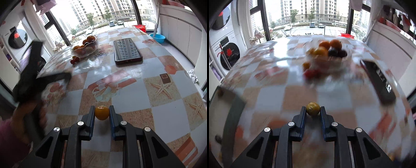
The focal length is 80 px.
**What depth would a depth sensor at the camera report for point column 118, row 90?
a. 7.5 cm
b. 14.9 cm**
b.

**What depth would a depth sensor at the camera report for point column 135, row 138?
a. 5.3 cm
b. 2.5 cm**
a.

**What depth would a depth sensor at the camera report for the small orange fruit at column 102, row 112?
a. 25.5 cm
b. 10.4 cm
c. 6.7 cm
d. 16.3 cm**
b.

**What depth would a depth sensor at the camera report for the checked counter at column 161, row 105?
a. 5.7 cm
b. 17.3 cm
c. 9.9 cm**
c.

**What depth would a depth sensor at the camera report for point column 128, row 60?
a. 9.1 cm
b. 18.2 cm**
b.

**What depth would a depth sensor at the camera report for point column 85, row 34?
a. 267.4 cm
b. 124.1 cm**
a.

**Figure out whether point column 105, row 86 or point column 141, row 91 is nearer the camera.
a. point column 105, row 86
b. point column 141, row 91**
b.

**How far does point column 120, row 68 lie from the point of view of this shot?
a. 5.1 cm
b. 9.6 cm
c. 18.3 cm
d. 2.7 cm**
c.

